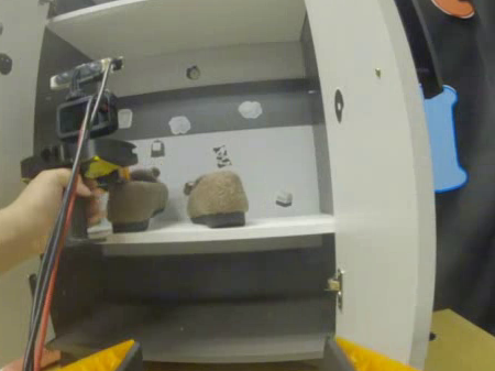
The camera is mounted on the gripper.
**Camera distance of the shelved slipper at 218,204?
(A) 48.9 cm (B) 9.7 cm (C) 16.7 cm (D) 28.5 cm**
(A)

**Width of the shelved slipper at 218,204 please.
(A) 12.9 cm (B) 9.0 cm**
(B)

